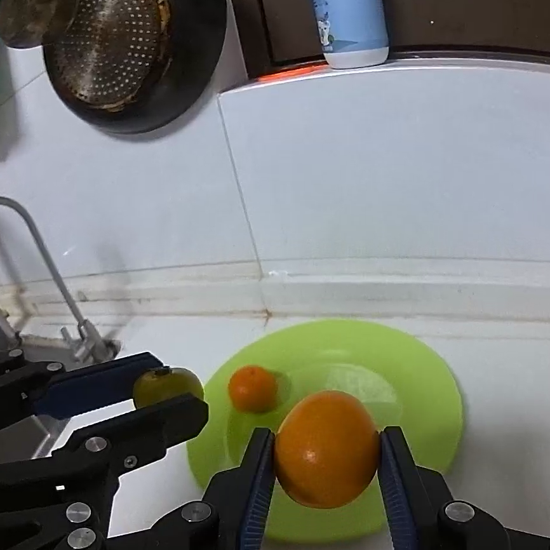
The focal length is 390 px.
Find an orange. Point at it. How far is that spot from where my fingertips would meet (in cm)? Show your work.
Where the fingertips would meet: pixel (329, 440), depth ~ 12.9 cm
Orange: pixel (326, 450), depth ~ 10.2 cm
Ahead = object depth - fingertip depth = 10.2 - 12.9 = -2.7 cm
Right of the fingertips ~ -0.1 cm
Down from the fingertips ~ -0.5 cm
Distance = sqrt(ahead**2 + right**2 + down**2) = sqrt((-2.7)**2 + (-0.1)**2 + (-0.5)**2) = 2.7 cm
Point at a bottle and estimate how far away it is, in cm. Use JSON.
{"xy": [346, 3], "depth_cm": 23.1}
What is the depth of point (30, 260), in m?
0.497
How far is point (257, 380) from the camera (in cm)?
30.7
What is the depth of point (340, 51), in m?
0.264
